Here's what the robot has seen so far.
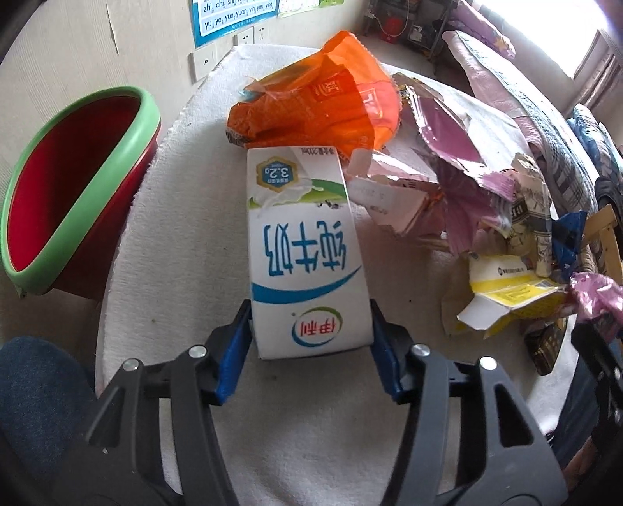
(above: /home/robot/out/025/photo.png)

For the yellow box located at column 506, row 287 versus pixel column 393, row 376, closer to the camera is pixel column 393, row 376.
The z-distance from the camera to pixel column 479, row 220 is 0.080 meters.
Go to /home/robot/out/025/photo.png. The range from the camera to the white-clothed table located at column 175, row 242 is 0.136 meters.
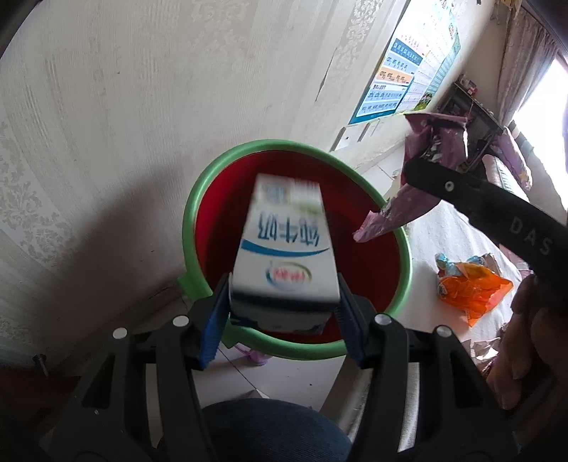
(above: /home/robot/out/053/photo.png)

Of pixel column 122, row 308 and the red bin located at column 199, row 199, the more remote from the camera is pixel column 122, row 308.
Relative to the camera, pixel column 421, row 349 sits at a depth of 0.061 meters.
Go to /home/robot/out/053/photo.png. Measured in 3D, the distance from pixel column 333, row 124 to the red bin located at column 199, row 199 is 0.408 meters.
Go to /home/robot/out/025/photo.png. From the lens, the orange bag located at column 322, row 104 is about 0.134 meters away.
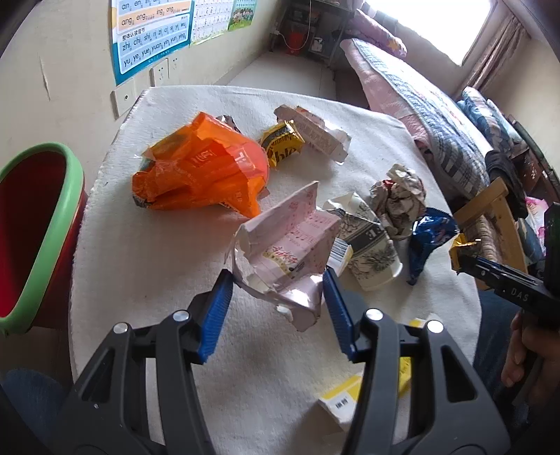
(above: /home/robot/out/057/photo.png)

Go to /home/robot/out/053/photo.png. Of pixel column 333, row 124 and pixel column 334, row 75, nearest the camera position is pixel column 334, row 75.
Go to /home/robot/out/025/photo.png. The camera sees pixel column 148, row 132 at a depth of 0.144 meters.
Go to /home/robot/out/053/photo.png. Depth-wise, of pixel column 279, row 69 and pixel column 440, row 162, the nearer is pixel column 440, row 162.
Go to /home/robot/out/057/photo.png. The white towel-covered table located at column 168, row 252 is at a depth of 0.163 meters.
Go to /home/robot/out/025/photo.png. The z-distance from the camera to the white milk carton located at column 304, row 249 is 0.105 meters.
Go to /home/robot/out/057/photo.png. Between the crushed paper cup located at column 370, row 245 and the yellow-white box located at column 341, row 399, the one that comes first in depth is the yellow-white box.
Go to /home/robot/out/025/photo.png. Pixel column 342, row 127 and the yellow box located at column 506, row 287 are 0.155 meters apart.
